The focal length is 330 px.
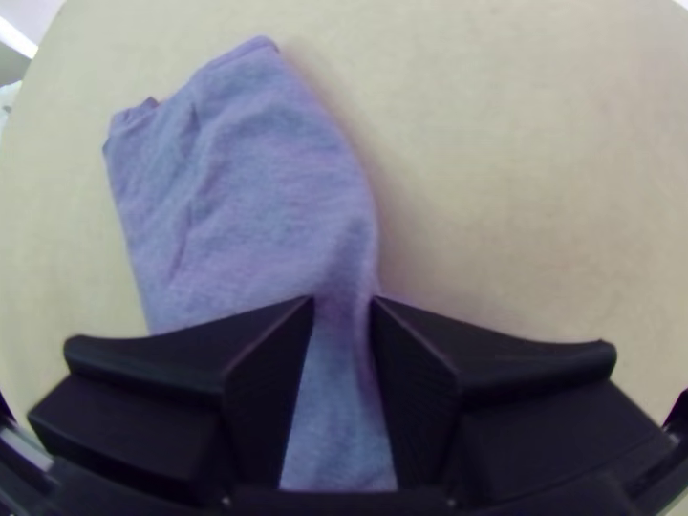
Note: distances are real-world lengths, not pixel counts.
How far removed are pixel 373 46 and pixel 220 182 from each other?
106mm

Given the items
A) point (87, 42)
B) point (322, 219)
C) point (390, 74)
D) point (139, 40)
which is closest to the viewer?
point (322, 219)

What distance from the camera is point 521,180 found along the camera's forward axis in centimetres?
13.3

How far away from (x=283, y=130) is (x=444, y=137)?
0.242 feet

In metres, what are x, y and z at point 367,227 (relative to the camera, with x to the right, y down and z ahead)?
(0.009, -0.011, 0.120)

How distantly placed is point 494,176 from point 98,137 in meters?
0.27

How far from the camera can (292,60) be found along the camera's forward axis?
0.16 m

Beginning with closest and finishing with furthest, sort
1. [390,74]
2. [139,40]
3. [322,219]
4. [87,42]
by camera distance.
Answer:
[322,219], [390,74], [139,40], [87,42]

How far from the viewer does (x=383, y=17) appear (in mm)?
146

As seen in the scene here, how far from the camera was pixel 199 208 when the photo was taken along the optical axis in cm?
13.8

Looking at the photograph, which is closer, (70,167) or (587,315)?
(587,315)

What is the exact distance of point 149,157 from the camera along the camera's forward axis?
0.497ft

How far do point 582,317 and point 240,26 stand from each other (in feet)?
0.84

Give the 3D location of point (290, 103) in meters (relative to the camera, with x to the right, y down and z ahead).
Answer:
(-0.023, -0.066, 0.129)

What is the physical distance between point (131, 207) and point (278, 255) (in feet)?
0.32

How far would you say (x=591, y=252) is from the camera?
12.5 centimetres

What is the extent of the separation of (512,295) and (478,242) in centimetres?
3.0

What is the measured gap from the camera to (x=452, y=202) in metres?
0.14

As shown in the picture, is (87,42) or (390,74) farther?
(87,42)

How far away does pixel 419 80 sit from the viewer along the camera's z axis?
142 millimetres

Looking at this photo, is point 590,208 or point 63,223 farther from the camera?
point 63,223

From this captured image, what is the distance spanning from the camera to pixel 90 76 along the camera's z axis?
197mm

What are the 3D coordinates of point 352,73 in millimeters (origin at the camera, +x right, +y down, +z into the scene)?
(4, -94, 149)
